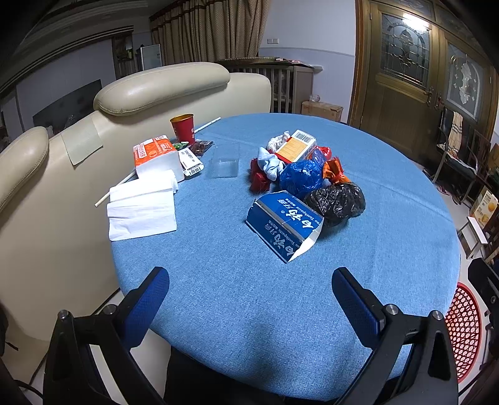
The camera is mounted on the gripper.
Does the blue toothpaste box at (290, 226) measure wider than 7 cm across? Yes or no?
Yes.
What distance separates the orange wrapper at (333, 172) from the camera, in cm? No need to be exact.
Approximately 31 cm.
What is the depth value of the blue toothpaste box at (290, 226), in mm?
Approximately 229 mm.
